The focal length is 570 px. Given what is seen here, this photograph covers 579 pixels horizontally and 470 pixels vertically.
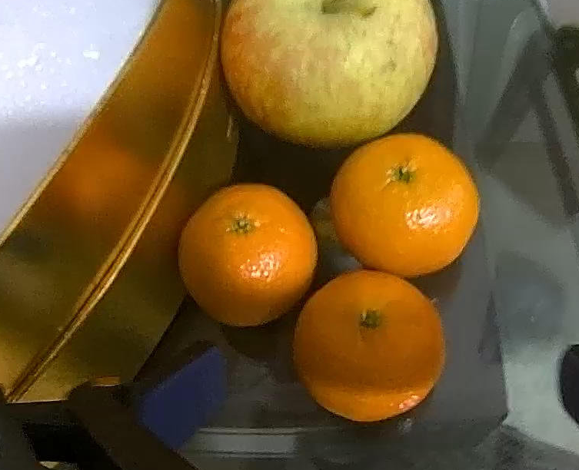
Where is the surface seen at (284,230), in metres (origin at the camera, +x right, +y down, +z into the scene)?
(-0.002, -0.001, 0.169)

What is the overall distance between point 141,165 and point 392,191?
0.245 feet

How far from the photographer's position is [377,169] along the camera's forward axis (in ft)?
0.576

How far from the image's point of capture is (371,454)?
0.177 m

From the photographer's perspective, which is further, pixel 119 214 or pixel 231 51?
pixel 231 51

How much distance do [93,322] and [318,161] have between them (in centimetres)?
10.8

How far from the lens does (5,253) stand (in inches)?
4.65

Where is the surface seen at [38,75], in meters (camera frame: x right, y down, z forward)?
(-0.126, -0.076, 0.255)

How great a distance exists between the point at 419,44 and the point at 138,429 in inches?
5.85

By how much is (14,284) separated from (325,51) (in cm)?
11.6

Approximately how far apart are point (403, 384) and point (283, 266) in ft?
0.159

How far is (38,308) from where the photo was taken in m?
0.132

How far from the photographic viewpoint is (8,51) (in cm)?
27.5

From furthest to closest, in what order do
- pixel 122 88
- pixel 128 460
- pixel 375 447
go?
pixel 375 447, pixel 122 88, pixel 128 460

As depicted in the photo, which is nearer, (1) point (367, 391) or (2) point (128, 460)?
(2) point (128, 460)

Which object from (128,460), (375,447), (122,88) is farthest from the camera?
(375,447)

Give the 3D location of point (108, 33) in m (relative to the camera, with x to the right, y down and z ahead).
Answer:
(-0.092, -0.096, 0.258)

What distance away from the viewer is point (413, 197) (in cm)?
17.0

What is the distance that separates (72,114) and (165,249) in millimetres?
103

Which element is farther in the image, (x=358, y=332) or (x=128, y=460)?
(x=358, y=332)

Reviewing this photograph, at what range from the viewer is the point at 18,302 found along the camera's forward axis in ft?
0.413

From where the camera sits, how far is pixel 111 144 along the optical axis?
138 millimetres

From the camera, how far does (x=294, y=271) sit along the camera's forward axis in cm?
17.0
